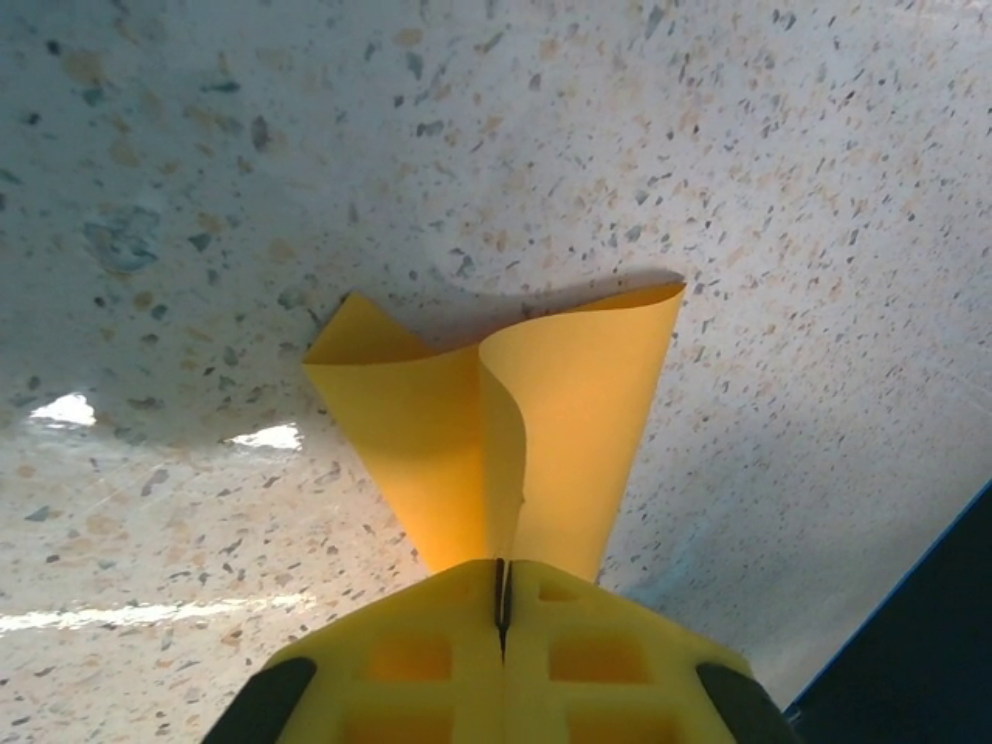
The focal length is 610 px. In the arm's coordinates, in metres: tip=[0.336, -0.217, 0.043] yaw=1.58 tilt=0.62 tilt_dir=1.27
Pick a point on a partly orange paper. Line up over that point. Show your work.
Partly orange paper: pixel (498, 442)
Spot straight below the gripper: (414, 473)
Gap right in the image ~ 0.018 m
Gap up in the image ~ 0.000 m
Image right, in the arm's axes = (cos(yaw), sin(yaw)) = (cos(1.58), sin(1.58)) = (-0.009, 1.000)
Image up, in the arm's axes = (-sin(yaw), cos(yaw)) = (-1.000, -0.009)
Move = gap right * image right + gap up * image up = 0.018 * (-0.009, 1.000) + 0.000 * (-1.000, -0.009) = (0.000, 0.018) m
New position = tip + move = (0.336, -0.217) + (0.000, 0.018) = (0.336, -0.199) m
Distance to move = sqrt(0.000**2 + 0.018**2) = 0.018 m
Lined up to begin with (within 0.02 m)? 0.018 < 0.02, so yes
